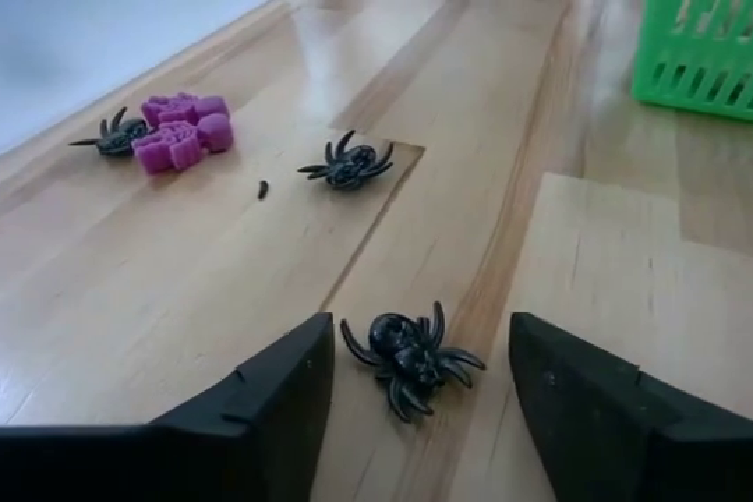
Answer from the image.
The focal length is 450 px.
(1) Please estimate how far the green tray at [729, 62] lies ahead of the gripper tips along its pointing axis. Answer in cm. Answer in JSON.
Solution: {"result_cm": 7.6}
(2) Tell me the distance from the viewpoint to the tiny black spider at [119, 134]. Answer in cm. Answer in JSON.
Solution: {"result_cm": 17.6}
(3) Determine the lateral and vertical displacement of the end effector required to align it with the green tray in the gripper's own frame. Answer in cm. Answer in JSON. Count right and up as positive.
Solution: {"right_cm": 11.3, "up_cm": 6.6}
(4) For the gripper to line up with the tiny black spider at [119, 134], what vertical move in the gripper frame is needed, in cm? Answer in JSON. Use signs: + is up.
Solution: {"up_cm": 4.0}
